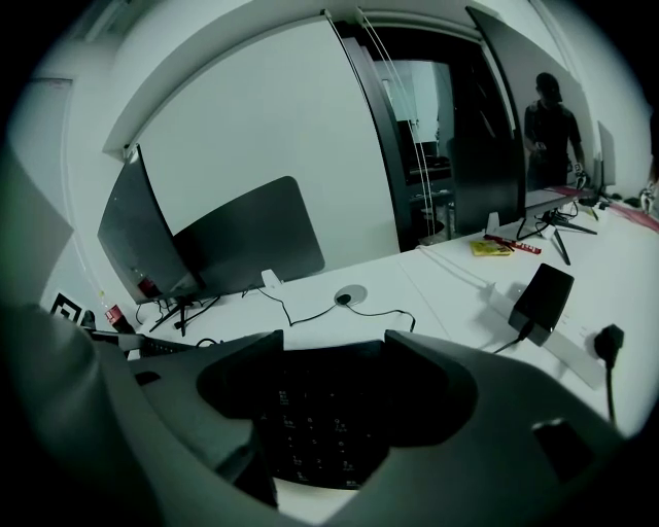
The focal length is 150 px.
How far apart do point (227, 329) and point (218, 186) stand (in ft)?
1.70

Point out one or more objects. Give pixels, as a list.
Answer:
- keys [309,437]
- person [557,124]

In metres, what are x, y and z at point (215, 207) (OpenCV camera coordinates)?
(-0.462, -0.206, 0.524)

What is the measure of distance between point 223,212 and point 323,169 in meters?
0.33

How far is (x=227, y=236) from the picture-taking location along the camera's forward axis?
1.171 feet

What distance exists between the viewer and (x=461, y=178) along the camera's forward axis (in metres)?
0.27

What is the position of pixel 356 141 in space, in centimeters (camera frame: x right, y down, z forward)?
(8.4, -38.5, 43.8)

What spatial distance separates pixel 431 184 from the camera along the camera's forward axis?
0.57 meters

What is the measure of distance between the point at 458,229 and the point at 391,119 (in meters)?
0.51

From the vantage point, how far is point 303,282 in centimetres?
40.2

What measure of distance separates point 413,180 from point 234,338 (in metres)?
0.80

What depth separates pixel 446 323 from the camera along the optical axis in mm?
175

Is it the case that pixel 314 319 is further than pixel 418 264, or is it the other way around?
pixel 418 264

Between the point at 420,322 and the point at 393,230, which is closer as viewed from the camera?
the point at 420,322

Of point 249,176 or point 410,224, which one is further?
point 410,224

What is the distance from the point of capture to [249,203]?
12.64 inches

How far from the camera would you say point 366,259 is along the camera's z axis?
0.60 meters

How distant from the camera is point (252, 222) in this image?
341 millimetres
